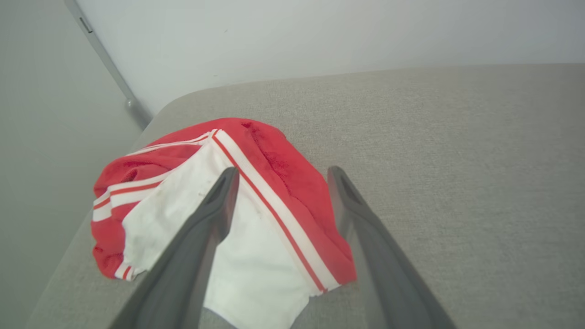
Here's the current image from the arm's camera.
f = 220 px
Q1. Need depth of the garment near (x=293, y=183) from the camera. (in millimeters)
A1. 203 mm

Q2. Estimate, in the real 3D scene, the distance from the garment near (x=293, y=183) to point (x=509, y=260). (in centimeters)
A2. 18.0 cm

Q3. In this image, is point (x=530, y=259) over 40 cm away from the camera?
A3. No

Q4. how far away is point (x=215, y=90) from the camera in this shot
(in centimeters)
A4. 42.6 cm

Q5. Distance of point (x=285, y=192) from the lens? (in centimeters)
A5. 19.7 cm

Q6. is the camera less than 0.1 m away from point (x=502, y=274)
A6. No

